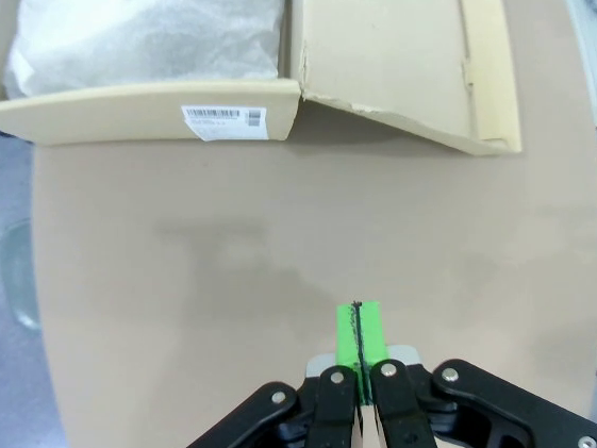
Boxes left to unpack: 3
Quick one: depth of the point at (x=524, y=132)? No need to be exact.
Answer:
roughly 34 cm
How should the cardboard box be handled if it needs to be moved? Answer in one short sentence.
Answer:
Support it from below and keep it level, since its lid is open and the contents could slide out.
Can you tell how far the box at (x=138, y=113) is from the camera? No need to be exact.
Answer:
roughly 22 cm
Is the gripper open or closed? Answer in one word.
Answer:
Closed
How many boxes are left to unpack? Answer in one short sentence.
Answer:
There are 3 boxes left to unpack.
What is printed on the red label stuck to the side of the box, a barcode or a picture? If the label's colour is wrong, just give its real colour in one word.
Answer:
White
